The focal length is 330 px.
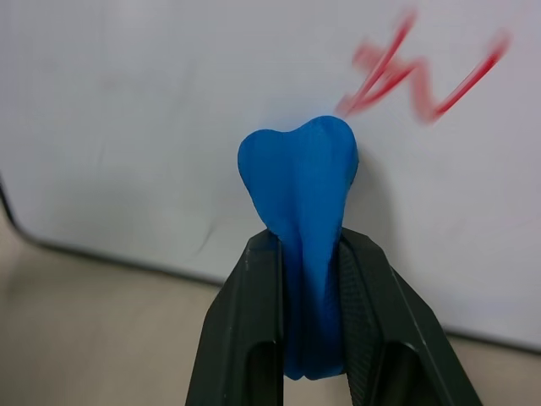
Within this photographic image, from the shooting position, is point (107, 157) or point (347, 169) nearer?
point (347, 169)

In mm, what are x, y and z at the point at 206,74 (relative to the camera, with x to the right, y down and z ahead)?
(-19, -41, 105)

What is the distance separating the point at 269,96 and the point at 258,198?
0.037 m

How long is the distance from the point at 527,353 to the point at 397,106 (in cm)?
10.4

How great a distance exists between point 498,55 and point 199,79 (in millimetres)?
86

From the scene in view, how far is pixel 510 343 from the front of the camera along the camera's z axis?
0.122 metres

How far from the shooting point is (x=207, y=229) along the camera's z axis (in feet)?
0.425

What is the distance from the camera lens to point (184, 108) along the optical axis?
0.111 meters

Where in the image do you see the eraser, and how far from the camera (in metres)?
[303,178], 0.091 metres

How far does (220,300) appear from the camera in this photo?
68mm

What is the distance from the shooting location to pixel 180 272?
0.142m

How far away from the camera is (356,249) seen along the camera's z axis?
7.8 centimetres

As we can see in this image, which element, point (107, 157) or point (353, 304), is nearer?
point (353, 304)

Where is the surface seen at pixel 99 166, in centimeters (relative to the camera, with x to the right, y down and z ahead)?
(-6.5, -1.4, 12.8)

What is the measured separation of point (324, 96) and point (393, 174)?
0.110ft

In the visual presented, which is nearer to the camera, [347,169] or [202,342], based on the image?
[202,342]

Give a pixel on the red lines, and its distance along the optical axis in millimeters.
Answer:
(414,76), 96 millimeters

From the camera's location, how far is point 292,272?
3.19 inches

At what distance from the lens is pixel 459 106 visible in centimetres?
9.6
